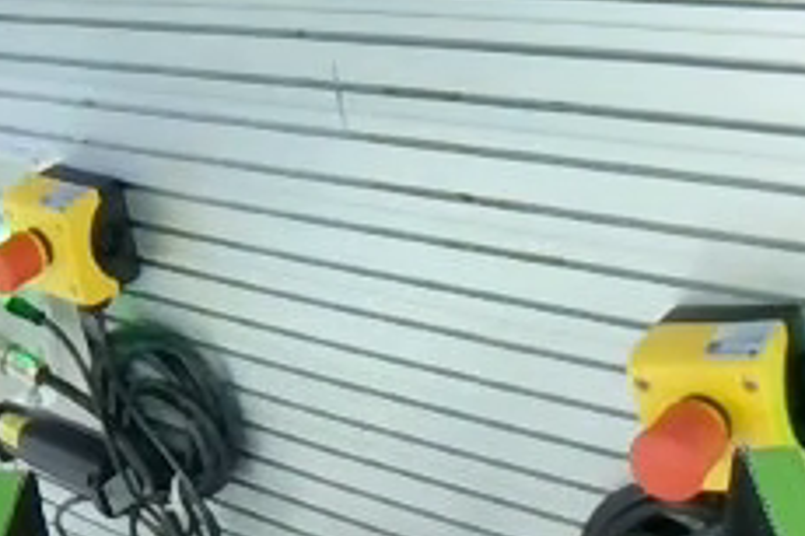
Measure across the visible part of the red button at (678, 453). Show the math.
True size ≈ 4.9 cm
Endpoints: (644, 487), (719, 413)
Apparent size = √((719 − 644)² + (487 − 413)²) = 105 px
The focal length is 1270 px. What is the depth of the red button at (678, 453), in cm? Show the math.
Distance from the camera = focal length × true size ÷ apparent size = 1270 × 4.9 ÷ 105 = 59.3 cm
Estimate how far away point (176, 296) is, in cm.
89.5
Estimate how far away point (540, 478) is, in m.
0.75
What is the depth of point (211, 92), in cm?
78.7
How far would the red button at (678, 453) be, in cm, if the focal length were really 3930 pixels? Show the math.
Distance from the camera = focal length × true size ÷ apparent size = 3930 × 4.9 ÷ 105 = 183.4 cm
